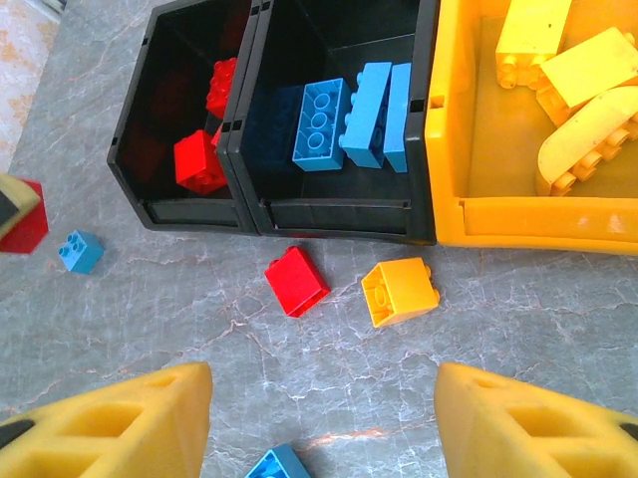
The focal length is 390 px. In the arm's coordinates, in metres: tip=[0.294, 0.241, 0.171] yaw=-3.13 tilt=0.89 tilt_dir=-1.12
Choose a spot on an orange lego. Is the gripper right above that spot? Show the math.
Orange lego: pixel (400, 291)
Spot straight below the gripper: (450, 372)
Offset right in the image: about -0.018 m
Offset up in the image: about 0.044 m
Image right, in the arm's axes = (cos(yaw), sin(yaw)) = (cos(-3.13), sin(-3.13)) = (-1.000, -0.012)
Image up, in the arm's axes = (-sin(yaw), cos(yaw)) = (0.012, -1.000)
Move = offset right * image right + offset up * image up = -0.018 * (-1.000, -0.012) + 0.044 * (0.012, -1.000) = (0.019, -0.044) m
Goal = tip + move = (0.294, 0.241) + (0.019, -0.044) = (0.313, 0.197) m
Length of the move = sqrt(0.019^2 + (-0.044)^2) = 0.048 m
Lined up (within 0.02 m)? 0.048 >= 0.02, so no
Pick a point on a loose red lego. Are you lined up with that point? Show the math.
Loose red lego: pixel (296, 281)
Spot straight below the gripper: (450, 372)
Offset right in the image: about -0.093 m
Offset up in the image: about 0.060 m
Image right, in the arm's axes = (cos(yaw), sin(yaw)) = (cos(-3.13), sin(-3.13)) = (-1.000, -0.012)
Image up, in the arm's axes = (-sin(yaw), cos(yaw)) = (0.012, -1.000)
Move = offset right * image right + offset up * image up = -0.093 * (-1.000, -0.012) + 0.060 * (0.012, -1.000) = (0.094, -0.059) m
Goal = tip + move = (0.294, 0.241) + (0.094, -0.059) = (0.388, 0.182) m
Length of the move = sqrt(0.094^2 + (-0.059)^2) = 0.111 m
Lined up (within 0.02 m)? 0.111 >= 0.02, so no
